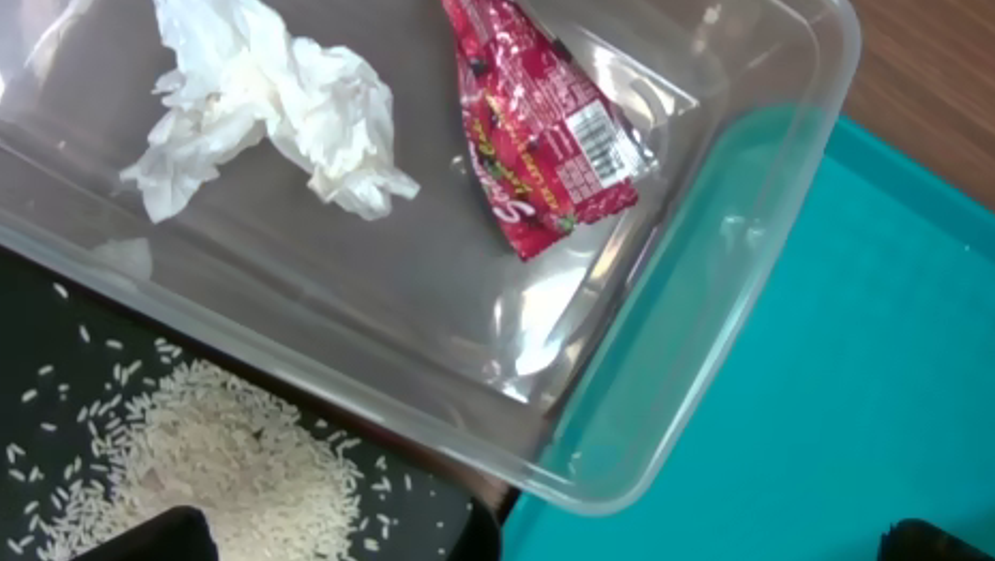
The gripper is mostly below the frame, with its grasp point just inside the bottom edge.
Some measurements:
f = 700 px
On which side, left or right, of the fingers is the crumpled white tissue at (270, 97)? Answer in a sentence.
In the photo, the crumpled white tissue at (270, 97) is found to the left of the gripper.
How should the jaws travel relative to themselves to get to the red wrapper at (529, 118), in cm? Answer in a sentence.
My fingers reach the red wrapper at (529, 118) once I move 0.8 centimetres left, 1.5 centimetres up and 21.3 centimetres forward.
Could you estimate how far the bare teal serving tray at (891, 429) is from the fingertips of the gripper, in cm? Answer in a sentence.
From the end effector fingertips to the bare teal serving tray at (891, 429) it is 30.7 centimetres.
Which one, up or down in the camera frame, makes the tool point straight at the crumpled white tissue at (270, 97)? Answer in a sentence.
To face the crumpled white tissue at (270, 97) head-on, the arm should shift in its camera frame up.
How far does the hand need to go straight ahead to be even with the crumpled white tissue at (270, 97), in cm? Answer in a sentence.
Only counting the approach direction, the crumpled white tissue at (270, 97) is forward of the fingertip plane by 18.2 centimetres.
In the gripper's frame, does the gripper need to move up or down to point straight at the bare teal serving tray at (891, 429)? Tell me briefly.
Shift down.
